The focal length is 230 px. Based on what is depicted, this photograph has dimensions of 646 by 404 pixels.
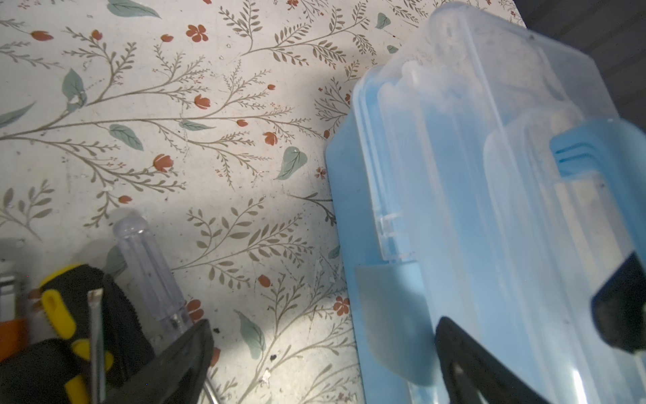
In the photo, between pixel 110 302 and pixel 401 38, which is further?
pixel 401 38

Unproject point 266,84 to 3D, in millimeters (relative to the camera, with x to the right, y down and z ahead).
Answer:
(-51, -97, 200)

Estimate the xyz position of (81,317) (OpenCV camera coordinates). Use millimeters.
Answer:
(-112, 50, 105)

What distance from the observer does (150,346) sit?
12.4cm

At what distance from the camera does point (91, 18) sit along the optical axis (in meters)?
0.16

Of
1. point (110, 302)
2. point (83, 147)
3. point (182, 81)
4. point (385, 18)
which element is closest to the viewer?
point (110, 302)

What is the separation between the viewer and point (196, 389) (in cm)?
8.4

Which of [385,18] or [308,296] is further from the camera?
[385,18]

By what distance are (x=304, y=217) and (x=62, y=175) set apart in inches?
5.90

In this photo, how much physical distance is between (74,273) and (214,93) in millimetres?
137

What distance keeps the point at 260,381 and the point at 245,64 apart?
0.745 ft

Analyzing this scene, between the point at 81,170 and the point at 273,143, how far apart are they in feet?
0.39

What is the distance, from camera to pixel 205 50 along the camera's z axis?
0.613ft

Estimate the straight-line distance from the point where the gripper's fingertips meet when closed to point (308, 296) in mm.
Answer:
77

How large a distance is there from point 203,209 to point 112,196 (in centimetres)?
5.1

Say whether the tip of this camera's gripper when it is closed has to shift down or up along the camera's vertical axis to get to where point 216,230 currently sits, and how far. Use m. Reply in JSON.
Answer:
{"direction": "up", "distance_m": 0.033}

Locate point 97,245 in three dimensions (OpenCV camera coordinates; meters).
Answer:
(-0.132, 0.024, 0.132)

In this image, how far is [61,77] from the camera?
5.74 inches

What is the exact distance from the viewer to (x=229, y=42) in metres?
0.20

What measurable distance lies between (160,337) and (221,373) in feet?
0.14

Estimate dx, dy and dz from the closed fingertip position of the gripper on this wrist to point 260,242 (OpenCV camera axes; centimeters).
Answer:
(-4.5, -2.3, 7.2)

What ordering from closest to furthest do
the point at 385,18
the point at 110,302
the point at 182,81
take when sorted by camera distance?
1. the point at 110,302
2. the point at 182,81
3. the point at 385,18

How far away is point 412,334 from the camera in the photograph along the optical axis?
0.310ft

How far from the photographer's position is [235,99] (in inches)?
7.31

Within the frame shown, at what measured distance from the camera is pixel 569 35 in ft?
1.51

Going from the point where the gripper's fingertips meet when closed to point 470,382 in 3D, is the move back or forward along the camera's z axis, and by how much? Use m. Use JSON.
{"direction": "back", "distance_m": 0.020}

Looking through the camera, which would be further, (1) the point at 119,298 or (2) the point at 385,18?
(2) the point at 385,18
